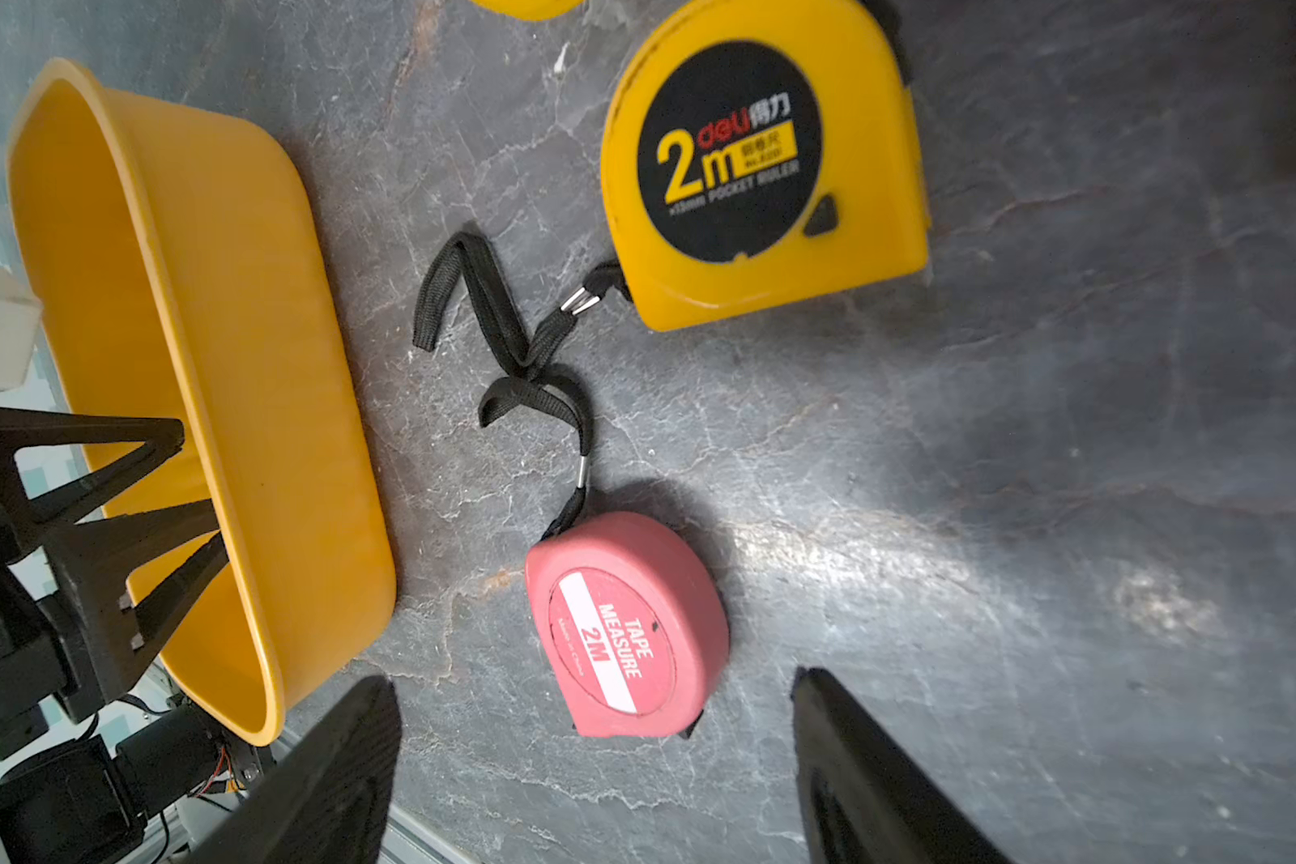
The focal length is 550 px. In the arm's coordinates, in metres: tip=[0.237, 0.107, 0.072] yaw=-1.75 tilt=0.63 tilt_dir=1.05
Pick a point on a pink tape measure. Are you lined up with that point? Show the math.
Pink tape measure: at (625, 601)
Going straight down, the gripper lands at: (734, 550)
Gap right in the picture ~ -0.023 m
Gap up in the picture ~ -0.013 m
Picture right, in the arm's axes = (cos(yaw), sin(yaw)) = (cos(-1.75), sin(-1.75)) = (-0.178, -0.984)
Picture up, in the arm's axes = (-sin(yaw), cos(yaw)) = (0.984, -0.178)
Move = gap right * picture right + gap up * picture up = -0.023 * (-0.178, -0.984) + (-0.013) * (0.984, -0.178) = (-0.009, 0.025) m
Target = tip + move = (0.237, 0.107) + (-0.009, 0.025) = (0.228, 0.132) m
Distance to move = sqrt((-0.009)**2 + 0.025**2) = 0.027 m
Lined up (within 0.02 m)? 0.027 >= 0.02, so no
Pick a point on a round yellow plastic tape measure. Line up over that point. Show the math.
Round yellow plastic tape measure: at (760, 146)
Going straight down, the gripper lands at: (734, 550)
Gap right in the picture ~ 0.009 m
Gap up in the picture ~ 0.091 m
Picture right, in the arm's axes = (cos(yaw), sin(yaw)) = (cos(-1.75), sin(-1.75)) = (-0.178, -0.984)
Picture up, in the arm's axes = (-sin(yaw), cos(yaw)) = (0.984, -0.178)
Move = gap right * picture right + gap up * picture up = 0.009 * (-0.178, -0.984) + 0.091 * (0.984, -0.178) = (0.088, -0.025) m
Target = tip + move = (0.237, 0.107) + (0.088, -0.025) = (0.325, 0.082) m
Distance to move = sqrt(0.088**2 + (-0.025)**2) = 0.091 m
Already lined up (within 0.02 m)? 0.091 >= 0.02, so no
